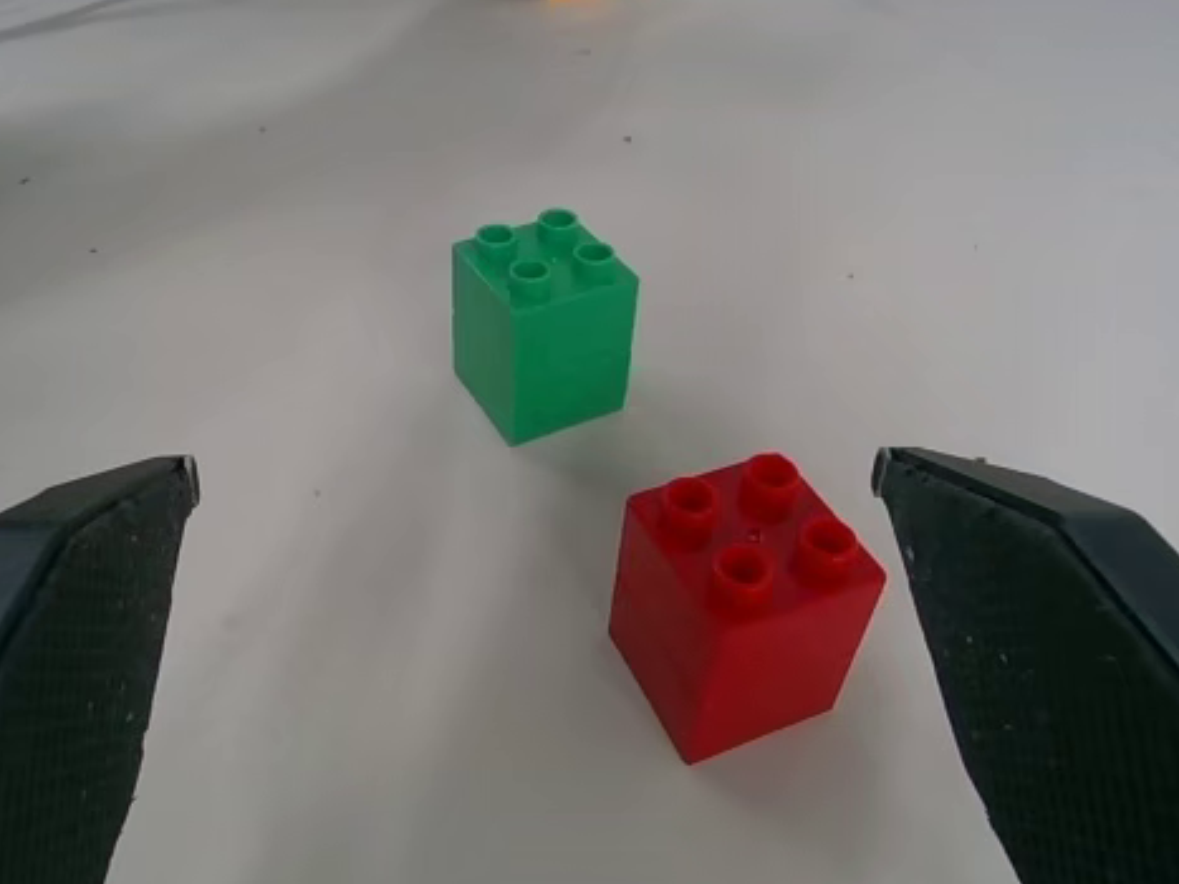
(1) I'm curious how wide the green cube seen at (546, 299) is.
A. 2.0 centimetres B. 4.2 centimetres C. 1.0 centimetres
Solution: B.
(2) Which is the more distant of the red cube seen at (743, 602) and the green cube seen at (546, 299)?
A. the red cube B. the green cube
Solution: B.
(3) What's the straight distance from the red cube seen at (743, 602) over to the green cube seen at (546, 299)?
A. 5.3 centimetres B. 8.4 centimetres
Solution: B.
